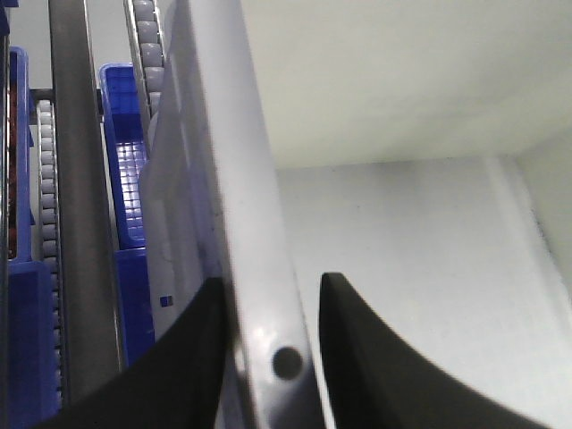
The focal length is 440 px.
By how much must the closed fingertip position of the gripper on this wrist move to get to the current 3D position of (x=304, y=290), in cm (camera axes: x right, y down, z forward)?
(2.2, 3.7, 20.1)

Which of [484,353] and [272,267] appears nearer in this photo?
[272,267]

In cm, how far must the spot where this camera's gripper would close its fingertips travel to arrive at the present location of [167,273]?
11.5

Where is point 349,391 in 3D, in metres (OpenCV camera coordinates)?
(0.015, 0.037, 0.086)

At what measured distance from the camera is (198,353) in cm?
8.2

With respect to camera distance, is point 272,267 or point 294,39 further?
point 294,39

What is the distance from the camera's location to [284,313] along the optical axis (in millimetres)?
100

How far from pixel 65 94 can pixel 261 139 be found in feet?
1.353

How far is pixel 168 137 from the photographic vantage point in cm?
18.9

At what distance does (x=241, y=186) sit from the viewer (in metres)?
0.113

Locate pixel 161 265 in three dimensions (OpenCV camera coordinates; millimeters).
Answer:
(-59, 36, 235)

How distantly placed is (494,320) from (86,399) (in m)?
0.366

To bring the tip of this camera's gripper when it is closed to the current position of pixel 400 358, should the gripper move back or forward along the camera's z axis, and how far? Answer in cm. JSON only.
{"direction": "back", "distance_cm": 4.2}

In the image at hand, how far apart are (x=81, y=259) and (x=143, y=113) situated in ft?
0.497

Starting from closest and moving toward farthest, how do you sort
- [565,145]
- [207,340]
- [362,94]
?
[207,340]
[362,94]
[565,145]

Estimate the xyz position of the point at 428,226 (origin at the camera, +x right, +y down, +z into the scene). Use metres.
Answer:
(0.131, 0.024, 0.374)

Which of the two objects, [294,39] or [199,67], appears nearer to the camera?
[199,67]

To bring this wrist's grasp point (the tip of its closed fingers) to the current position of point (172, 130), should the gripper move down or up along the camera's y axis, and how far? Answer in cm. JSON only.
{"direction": "up", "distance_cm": 5.7}

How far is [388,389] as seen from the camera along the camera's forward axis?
2.72 inches

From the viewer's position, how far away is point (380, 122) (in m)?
0.315

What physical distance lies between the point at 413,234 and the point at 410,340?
85 millimetres

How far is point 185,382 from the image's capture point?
72 mm

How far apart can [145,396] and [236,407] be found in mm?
43

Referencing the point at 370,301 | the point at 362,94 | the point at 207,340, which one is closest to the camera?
the point at 207,340

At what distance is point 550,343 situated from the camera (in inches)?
14.51

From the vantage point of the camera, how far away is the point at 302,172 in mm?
358

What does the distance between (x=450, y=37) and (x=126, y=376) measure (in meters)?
0.233
